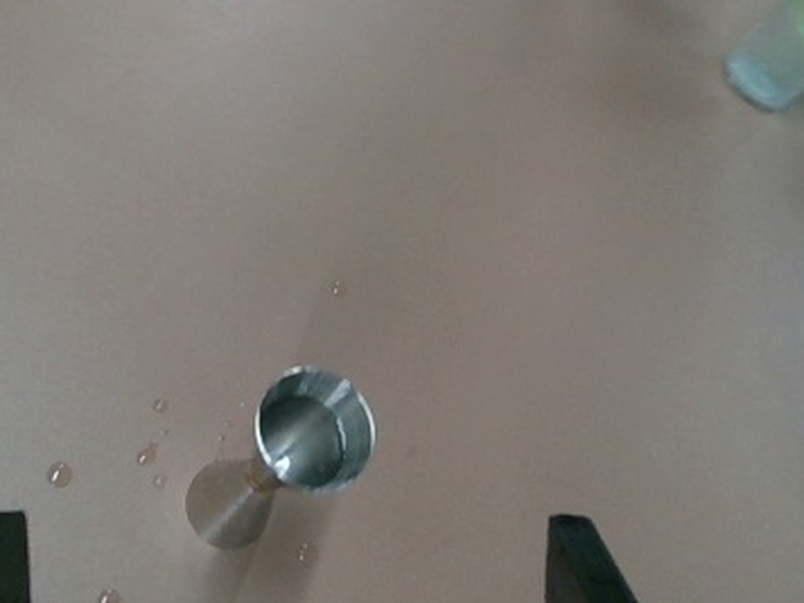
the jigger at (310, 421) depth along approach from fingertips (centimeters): 19
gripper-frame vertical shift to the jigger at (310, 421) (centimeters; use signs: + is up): -5
